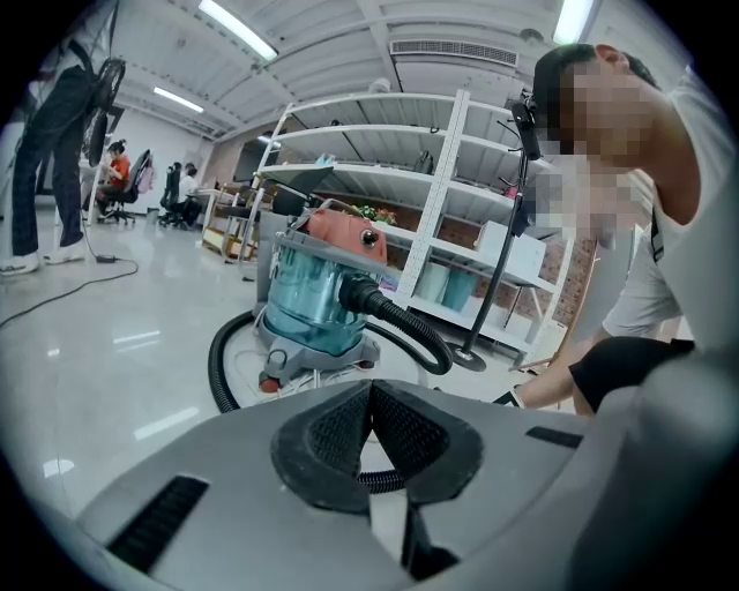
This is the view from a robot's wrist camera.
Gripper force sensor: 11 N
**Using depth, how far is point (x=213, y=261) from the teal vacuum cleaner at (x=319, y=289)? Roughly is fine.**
My estimate is 57 inches.

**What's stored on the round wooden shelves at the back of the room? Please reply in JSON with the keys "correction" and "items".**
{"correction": "The shelves are not round or wooden; they are straight white racks.", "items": ["bins or boxes", "assorted small objects"]}

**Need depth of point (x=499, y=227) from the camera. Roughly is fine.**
Depth: 40 inches.

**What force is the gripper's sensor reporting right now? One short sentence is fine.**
The gripper force sensor reads 11 N.

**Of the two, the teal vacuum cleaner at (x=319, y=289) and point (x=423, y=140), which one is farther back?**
I'd go with point (x=423, y=140).

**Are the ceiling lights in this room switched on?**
Yes, the long ceiling lights are glowing.

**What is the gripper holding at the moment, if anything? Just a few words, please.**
Nothing.

